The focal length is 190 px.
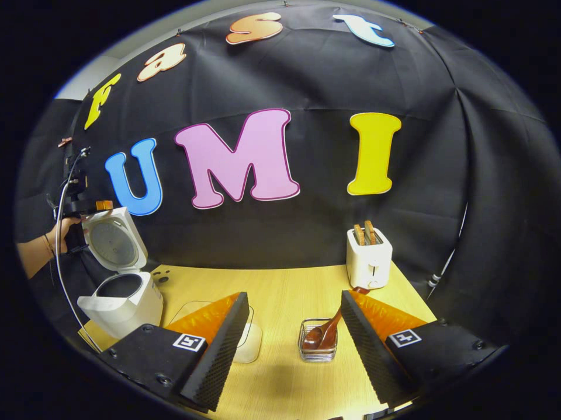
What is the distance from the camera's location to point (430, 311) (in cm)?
31.5

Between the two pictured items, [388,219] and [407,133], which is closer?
[407,133]

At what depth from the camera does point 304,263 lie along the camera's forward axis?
0.704 metres

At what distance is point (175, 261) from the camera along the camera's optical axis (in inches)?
30.07

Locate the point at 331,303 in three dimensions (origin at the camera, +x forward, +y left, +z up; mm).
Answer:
(481, -151, -315)

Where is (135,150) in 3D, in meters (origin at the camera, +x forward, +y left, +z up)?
(0.485, 0.514, 0.243)

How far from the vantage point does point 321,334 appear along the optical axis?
27.8 centimetres

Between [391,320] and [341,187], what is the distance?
20.58 inches

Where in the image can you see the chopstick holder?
[319,357]

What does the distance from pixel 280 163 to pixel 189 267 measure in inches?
27.86

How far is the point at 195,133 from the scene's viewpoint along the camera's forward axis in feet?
1.592

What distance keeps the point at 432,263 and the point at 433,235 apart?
0.472ft

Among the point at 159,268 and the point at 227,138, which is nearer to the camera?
the point at 227,138

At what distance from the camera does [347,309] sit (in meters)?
0.114

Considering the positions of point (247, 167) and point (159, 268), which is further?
point (159, 268)

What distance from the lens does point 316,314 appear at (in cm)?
44.5

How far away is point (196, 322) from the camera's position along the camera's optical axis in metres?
0.088

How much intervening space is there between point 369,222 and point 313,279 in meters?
0.302
